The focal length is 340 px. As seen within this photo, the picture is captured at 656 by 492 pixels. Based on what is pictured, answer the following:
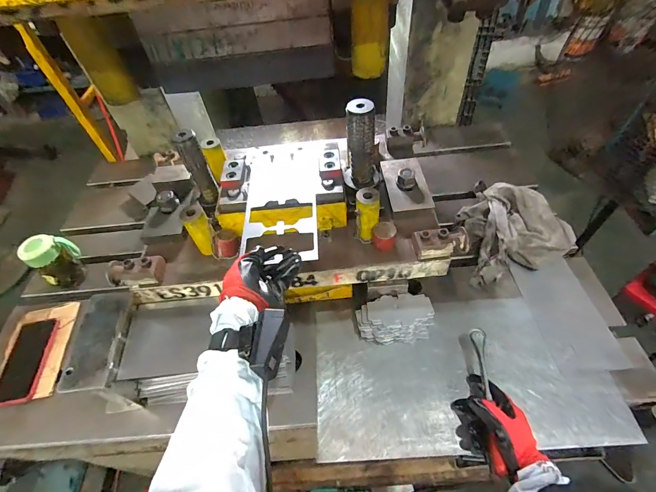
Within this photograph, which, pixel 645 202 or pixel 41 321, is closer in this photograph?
pixel 41 321

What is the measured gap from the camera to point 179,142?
1.884 feet

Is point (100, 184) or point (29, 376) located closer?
point (29, 376)

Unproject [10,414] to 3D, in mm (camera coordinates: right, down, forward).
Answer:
(-602, 319, 648)

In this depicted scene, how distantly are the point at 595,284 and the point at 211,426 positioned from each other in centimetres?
75.7

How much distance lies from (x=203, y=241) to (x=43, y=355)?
0.409m

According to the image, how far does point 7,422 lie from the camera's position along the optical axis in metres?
0.633

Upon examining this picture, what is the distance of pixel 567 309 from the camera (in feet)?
2.149

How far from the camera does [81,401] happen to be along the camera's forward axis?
63.3cm

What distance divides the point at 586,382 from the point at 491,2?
0.592 meters

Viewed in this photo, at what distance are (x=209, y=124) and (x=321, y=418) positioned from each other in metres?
1.127

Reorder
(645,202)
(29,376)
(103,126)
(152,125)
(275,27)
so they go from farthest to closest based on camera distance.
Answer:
(645,202)
(103,126)
(152,125)
(29,376)
(275,27)

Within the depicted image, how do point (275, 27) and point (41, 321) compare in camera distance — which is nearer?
point (275, 27)

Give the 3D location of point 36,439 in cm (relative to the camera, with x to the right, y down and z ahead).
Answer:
(-52.9, 35.1, 62.1)

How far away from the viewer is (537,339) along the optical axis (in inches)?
24.41

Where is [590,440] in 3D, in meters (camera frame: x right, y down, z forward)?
(0.409, 0.303, 0.523)

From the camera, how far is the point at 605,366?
57.8 cm

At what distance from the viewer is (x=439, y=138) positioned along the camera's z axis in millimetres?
1102

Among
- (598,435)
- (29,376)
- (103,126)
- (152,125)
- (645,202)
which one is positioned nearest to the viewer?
(598,435)

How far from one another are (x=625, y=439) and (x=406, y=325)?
0.367 meters

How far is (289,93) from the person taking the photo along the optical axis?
230.1cm

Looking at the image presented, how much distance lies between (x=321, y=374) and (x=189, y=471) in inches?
13.95

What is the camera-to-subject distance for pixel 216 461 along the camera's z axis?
28.8 centimetres
